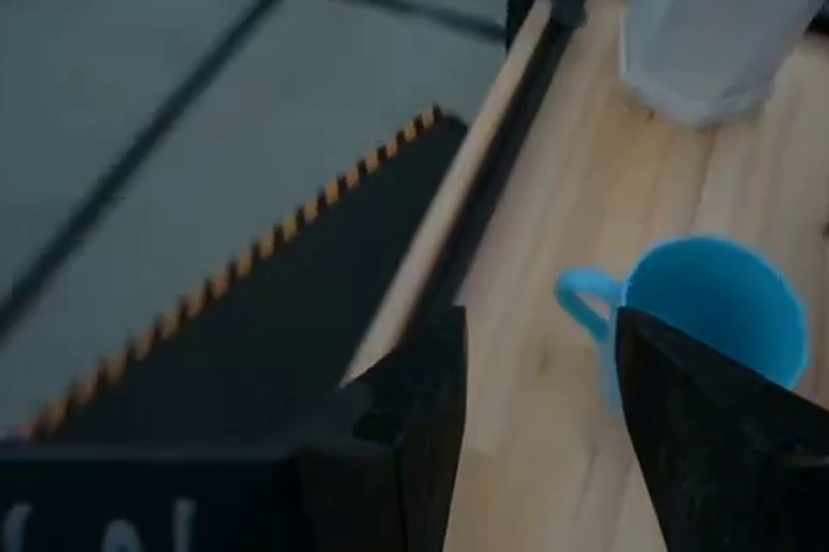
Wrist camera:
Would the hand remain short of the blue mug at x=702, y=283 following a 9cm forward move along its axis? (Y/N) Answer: Y.
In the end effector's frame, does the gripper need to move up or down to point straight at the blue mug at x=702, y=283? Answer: Down.
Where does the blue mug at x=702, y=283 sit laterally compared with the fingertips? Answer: Right 9cm.
